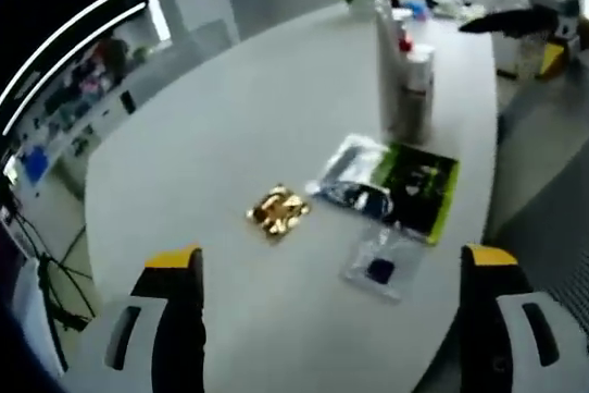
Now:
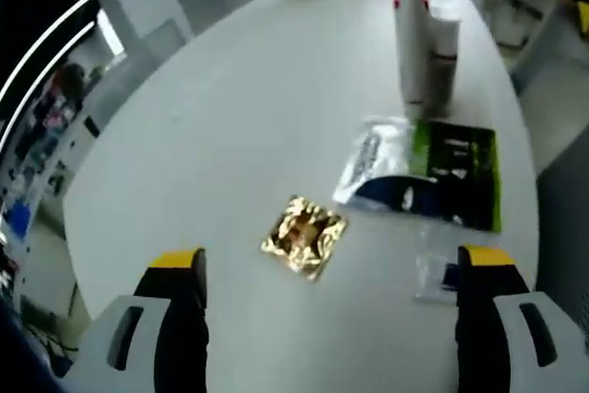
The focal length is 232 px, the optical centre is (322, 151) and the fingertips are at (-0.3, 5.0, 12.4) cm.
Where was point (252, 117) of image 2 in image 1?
[265, 120]
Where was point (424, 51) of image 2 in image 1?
[395, 86]
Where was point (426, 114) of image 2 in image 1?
[399, 139]
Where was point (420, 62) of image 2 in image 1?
[390, 95]
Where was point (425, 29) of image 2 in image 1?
[396, 68]
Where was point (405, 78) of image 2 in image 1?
[380, 106]
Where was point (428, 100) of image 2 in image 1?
[401, 127]
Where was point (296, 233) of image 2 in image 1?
[272, 210]
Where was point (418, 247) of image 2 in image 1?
[359, 239]
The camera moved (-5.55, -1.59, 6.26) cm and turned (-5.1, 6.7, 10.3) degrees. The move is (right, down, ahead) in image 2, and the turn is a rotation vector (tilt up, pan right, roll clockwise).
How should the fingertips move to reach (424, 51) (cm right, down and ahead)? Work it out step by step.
Match in image 1: (395, 86)
Lens distortion: too large to triangulate
Depth ≈ 18.0 cm
Right of the camera ≈ 9.1 cm
Down from the camera ≈ -9.0 cm
Offset = (right, down, depth) − fingertips = (9.1, -9.0, 18.0) − (-0.3, 5.0, 12.4) = (9.4, -14.0, 5.6) cm
Would the fingertips close on that exact spot? no
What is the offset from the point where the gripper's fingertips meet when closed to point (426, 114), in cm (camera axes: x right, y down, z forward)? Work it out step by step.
Match in image 1: (399, 139)
Lens distortion: too large to triangulate
Depth ≈ 24.2 cm
Right of the camera ≈ 11.8 cm
Down from the camera ≈ -4.2 cm
Offset = (right, down, depth) − fingertips = (11.8, -4.2, 24.2) − (-0.3, 5.0, 12.4) = (12.1, -9.2, 11.8) cm
Would the fingertips close on that exact spot? no
